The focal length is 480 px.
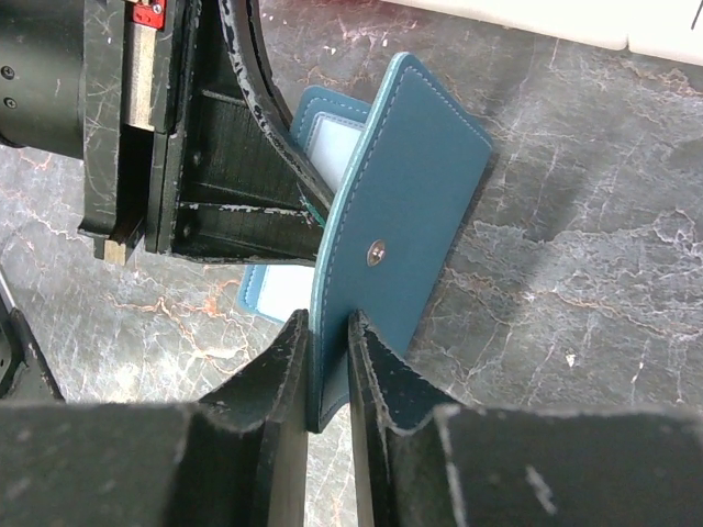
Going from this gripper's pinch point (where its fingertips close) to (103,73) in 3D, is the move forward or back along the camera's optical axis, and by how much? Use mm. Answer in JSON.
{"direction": "back", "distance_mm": 25}

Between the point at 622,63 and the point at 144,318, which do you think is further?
the point at 144,318

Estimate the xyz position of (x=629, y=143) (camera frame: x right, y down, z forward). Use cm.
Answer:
(9.6, -4.2, 16.6)

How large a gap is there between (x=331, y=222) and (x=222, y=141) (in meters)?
0.059

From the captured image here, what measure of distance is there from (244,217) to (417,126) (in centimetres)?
7.2

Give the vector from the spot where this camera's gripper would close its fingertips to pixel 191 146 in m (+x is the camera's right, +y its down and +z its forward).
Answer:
(-0.044, -0.055, 0.001)

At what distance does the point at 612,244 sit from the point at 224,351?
0.186 meters

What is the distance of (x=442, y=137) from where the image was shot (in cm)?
14.7

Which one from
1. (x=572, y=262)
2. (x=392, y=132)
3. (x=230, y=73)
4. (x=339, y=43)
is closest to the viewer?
(x=392, y=132)

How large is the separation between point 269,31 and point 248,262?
169mm

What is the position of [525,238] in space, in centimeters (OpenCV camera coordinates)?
(6.5, -0.9, 17.9)

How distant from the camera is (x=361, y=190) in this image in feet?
0.405

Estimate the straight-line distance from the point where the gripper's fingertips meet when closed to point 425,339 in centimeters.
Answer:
5.8

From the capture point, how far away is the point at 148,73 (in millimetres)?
127

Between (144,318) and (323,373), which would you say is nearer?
(323,373)

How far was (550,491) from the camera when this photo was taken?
0.031 metres

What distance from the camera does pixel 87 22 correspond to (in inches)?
4.67

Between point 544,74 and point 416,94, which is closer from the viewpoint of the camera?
point 416,94

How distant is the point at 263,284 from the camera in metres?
0.202

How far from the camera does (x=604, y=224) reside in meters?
0.166

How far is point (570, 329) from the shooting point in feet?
0.542

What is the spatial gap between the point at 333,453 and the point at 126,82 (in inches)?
6.37

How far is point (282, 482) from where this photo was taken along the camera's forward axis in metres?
0.064

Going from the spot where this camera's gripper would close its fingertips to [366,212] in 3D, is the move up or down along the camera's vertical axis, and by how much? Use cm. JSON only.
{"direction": "up", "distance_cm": 3.1}

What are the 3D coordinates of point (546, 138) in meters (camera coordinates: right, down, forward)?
(0.073, -0.047, 0.181)

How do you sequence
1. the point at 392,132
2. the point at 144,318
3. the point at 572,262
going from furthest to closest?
the point at 144,318 → the point at 572,262 → the point at 392,132

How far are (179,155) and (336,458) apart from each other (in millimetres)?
139
